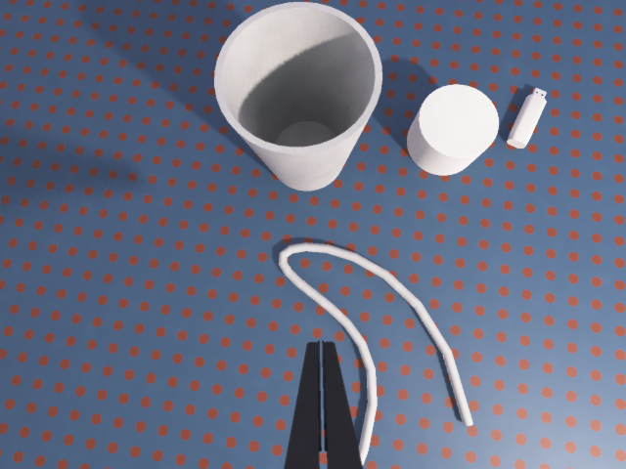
What's the spatial distance between the plug at 527,119 and the cylinder at 452,129?

around 6.3 centimetres

Now find how far the spot at pixel 73,234 is from the cup at 299,89.

around 17.1 centimetres

Report the depth value at the spot at pixel 108,306.

around 21.7 centimetres

How far off is the spot at pixel 164,379 from the spot at pixel 108,306?

around 5.8 centimetres

How far away does the spot at pixel 98,371 sit from the point where this was shot?

around 21.0 centimetres

I want to know how far the spot at pixel 98,371 is from the spot at pixel 397,25.

around 30.0 centimetres

